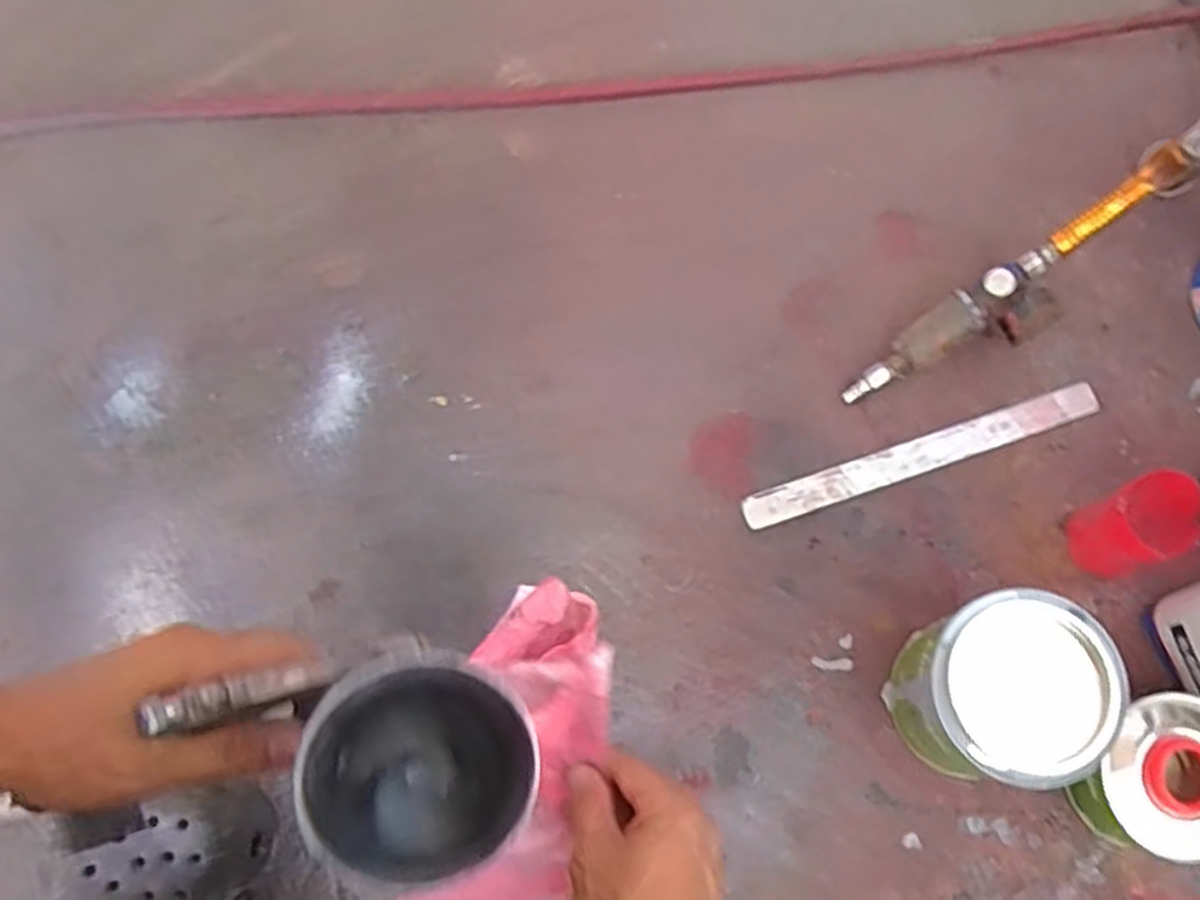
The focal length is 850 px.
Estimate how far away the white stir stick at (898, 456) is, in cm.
64.3
